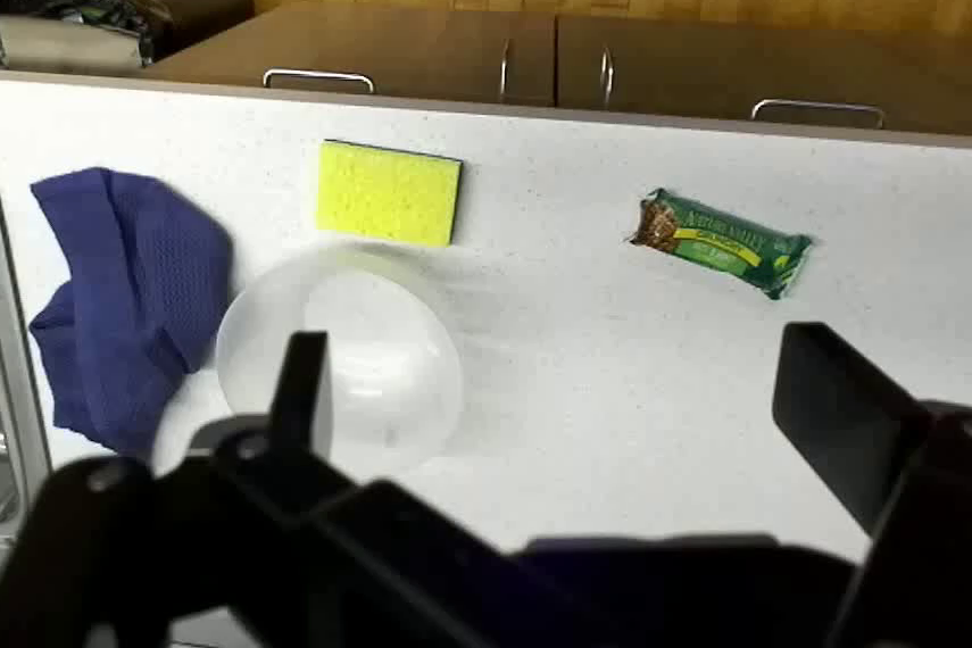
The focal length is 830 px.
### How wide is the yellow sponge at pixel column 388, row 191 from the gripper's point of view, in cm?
~7.2 cm.

